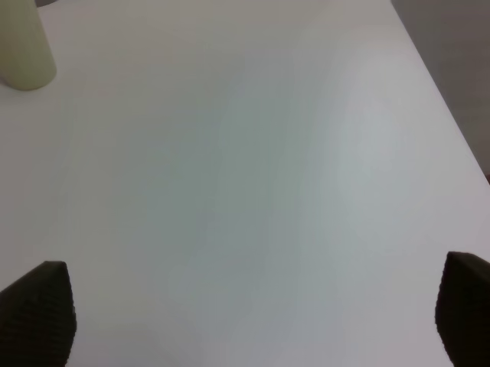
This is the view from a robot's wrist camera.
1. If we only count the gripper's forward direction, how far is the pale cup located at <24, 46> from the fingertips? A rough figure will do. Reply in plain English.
Measured along the approach axis, the fingertips are short of the pale cup located at <24, 46> by 0.39 metres.
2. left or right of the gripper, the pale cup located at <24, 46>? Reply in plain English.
To grasp the pale cup located at <24, 46>, the jaws have to slide left.
